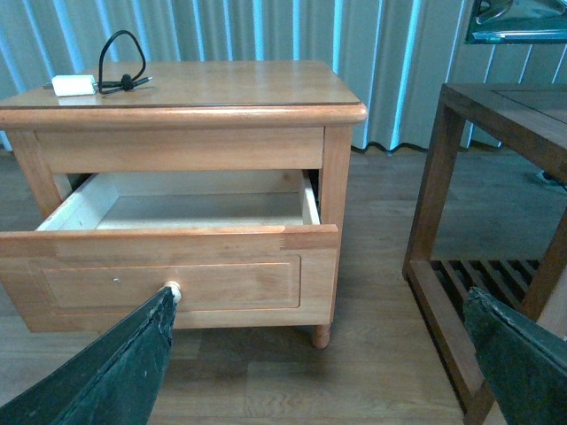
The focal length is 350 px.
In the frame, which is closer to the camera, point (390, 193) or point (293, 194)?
point (293, 194)

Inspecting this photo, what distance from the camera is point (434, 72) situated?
148.2 cm

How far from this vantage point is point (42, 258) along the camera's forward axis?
1.223 feet

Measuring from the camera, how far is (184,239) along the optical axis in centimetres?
36.7

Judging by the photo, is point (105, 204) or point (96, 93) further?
point (105, 204)

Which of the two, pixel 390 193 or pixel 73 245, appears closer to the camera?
pixel 73 245

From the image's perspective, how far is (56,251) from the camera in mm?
369

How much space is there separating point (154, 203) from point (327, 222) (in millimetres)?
313

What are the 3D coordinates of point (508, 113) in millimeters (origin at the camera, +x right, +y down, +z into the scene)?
(315, -144, 489)

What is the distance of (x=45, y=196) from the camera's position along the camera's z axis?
498 mm

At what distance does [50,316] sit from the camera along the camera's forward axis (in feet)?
1.376

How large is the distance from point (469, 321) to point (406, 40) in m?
1.575

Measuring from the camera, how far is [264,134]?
460mm

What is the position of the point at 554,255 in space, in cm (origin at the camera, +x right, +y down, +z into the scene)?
(29.5, 4.2, 38.2)

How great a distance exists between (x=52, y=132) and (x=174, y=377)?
0.477m

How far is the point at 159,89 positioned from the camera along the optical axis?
51.1cm

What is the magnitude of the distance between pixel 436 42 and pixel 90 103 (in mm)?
1424
